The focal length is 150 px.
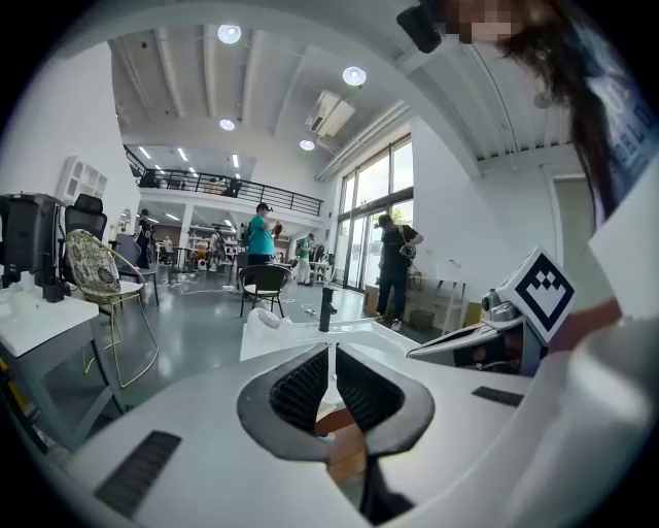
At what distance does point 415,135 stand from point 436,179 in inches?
54.01

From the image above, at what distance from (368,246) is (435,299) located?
99.53 inches

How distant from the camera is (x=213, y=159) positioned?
424.2cm

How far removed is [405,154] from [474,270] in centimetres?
330.2

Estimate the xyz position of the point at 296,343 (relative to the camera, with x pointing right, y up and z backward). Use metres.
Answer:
(-0.121, -0.263, -0.485)

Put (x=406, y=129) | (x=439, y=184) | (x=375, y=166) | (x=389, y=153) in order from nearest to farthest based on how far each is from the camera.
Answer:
1. (x=439, y=184)
2. (x=406, y=129)
3. (x=389, y=153)
4. (x=375, y=166)

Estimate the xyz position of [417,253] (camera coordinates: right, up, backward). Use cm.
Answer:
(157.5, 23.3, -265.1)

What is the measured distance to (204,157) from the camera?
4.01m

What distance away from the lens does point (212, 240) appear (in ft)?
14.29

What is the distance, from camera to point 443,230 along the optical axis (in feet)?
7.33

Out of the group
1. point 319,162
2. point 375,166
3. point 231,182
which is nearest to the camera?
point 375,166

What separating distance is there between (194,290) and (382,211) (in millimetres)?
4562

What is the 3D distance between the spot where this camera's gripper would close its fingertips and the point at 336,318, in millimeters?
2249

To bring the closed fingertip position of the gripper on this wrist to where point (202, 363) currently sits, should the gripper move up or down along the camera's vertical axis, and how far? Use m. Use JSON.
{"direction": "down", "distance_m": 0.633}

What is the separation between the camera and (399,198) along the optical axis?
3.33m

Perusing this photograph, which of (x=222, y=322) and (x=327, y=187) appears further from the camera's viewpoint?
(x=327, y=187)

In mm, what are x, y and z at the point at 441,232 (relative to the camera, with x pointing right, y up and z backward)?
(1828, 558, -2266)

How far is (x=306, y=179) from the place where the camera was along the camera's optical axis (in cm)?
593.0

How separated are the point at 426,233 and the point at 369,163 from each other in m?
3.43

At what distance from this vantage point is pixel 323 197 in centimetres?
628.5

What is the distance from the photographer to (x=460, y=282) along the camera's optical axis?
1613 millimetres

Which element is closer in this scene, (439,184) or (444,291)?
(444,291)

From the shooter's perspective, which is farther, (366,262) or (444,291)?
(366,262)

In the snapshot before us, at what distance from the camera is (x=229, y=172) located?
4.75 metres

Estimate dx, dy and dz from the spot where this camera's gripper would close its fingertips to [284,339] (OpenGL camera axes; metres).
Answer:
(-0.165, -0.193, -0.368)

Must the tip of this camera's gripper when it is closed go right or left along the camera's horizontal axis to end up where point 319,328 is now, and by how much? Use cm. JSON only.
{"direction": "left", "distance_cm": 5.8}

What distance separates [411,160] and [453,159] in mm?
1352
